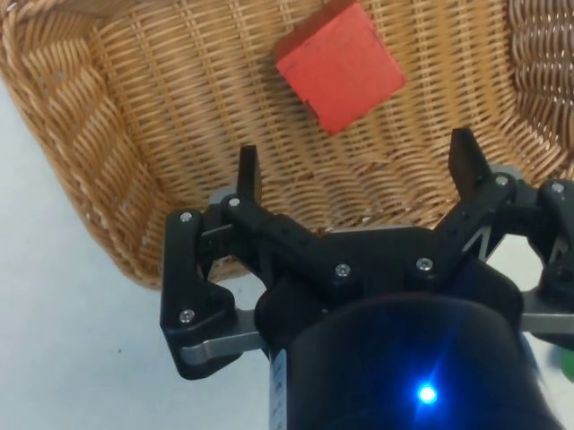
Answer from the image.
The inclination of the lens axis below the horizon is 60 degrees.
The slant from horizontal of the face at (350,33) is 6 degrees.
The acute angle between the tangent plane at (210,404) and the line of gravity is 90 degrees.
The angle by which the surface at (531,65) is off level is 65 degrees.
